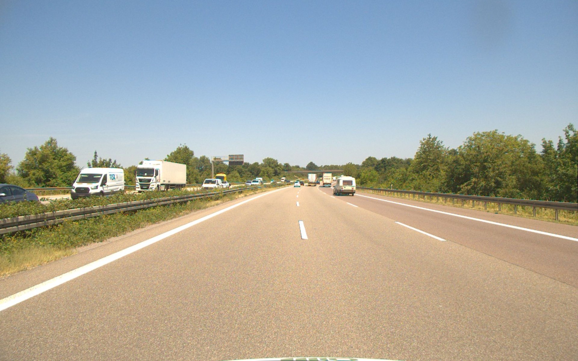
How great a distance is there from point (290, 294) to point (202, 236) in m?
7.16

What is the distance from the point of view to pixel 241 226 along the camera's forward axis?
53.9 ft

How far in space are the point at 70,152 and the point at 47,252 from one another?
54973 mm

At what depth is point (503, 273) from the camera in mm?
8370

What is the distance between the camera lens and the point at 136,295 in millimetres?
6505

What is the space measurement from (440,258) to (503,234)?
5726 millimetres

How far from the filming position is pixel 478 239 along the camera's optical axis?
13229mm

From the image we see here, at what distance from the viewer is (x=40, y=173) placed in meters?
53.3

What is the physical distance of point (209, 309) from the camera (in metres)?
5.81

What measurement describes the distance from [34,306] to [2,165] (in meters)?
50.0

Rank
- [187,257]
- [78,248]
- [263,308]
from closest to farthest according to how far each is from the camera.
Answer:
[263,308] → [187,257] → [78,248]

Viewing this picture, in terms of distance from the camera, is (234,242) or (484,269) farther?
(234,242)

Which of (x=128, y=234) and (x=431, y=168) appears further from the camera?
(x=431, y=168)

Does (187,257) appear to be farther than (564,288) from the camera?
Yes

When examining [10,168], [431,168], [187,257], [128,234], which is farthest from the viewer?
[431,168]

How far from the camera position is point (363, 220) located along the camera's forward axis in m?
19.4

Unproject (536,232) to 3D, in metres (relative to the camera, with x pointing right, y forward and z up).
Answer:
(7.70, 15.45, -1.65)

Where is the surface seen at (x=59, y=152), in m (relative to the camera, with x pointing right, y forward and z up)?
(-27.99, 58.02, 2.86)

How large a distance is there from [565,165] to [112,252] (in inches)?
1072

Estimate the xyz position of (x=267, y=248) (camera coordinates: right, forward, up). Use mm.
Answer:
(-591, 11083, -1544)

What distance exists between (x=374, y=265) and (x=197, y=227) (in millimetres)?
8434

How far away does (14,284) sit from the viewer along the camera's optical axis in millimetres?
7085

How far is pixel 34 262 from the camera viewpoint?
8.87m
